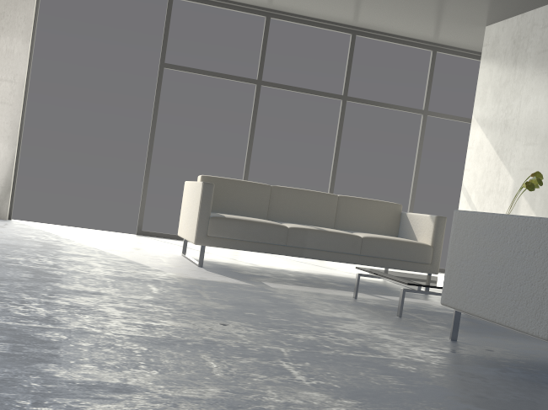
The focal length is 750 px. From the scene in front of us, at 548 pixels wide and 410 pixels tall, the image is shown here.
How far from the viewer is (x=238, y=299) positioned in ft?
12.4

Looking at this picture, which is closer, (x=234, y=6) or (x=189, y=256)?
(x=189, y=256)

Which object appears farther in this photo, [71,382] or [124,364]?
[124,364]

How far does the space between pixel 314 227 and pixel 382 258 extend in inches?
22.3

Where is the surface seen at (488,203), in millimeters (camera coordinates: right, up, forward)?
(1951, 13, 6881)

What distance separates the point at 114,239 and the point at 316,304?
302 centimetres

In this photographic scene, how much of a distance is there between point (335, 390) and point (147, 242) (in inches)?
192

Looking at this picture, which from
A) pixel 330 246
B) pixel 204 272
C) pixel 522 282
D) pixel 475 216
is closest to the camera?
pixel 522 282

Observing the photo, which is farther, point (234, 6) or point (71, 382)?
point (234, 6)

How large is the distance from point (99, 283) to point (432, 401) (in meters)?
1.97

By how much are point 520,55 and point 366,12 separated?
1.56m

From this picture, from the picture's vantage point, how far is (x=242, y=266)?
570 centimetres

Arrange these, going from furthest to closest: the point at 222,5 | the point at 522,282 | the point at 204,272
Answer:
the point at 222,5 > the point at 204,272 > the point at 522,282

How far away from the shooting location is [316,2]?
730 cm

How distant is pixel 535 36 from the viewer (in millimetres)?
6553

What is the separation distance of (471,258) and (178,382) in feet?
5.57

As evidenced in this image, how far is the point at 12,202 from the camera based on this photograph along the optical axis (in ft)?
23.5

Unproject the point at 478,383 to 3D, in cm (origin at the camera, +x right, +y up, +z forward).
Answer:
(69, -60, 253)

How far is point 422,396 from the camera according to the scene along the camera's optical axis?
2.22 m

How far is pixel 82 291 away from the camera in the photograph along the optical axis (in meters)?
3.28

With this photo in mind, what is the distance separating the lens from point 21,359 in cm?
195

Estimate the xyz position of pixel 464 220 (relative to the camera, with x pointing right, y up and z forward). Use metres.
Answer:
(0.84, -0.07, 3.33)

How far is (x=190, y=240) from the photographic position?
529 centimetres
